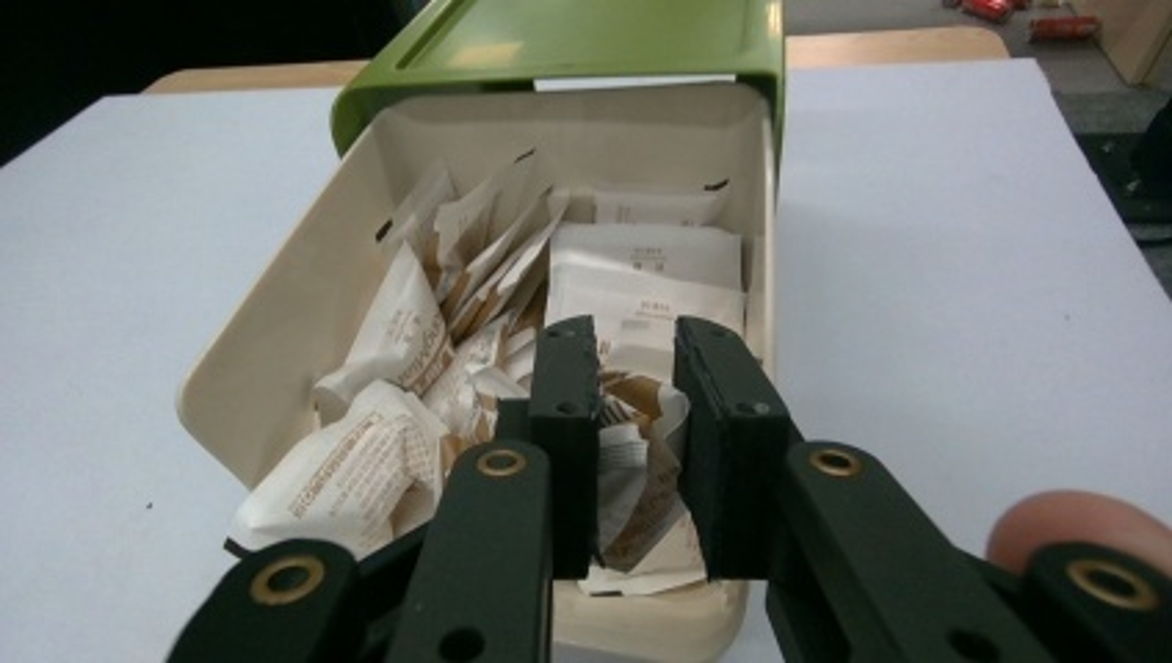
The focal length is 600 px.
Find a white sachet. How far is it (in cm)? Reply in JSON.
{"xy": [402, 352], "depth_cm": 19.6}
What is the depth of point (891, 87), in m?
0.382
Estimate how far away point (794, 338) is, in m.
0.264
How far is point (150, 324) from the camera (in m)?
0.339
